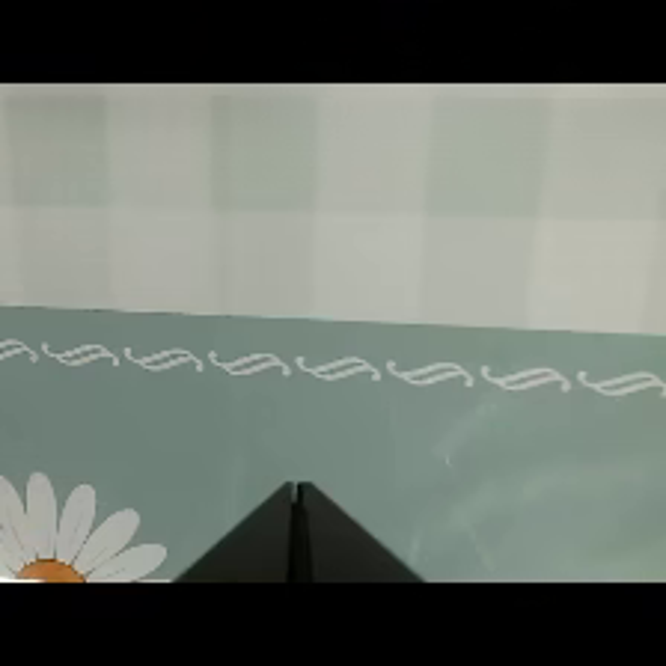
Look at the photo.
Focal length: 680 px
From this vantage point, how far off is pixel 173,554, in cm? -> 31 cm.
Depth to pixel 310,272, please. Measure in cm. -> 26 cm.
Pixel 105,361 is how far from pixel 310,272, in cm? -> 10 cm.
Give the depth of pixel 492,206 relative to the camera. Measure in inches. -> 10 in.
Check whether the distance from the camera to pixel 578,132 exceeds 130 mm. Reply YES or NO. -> YES.
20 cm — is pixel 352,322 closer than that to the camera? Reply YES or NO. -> NO.
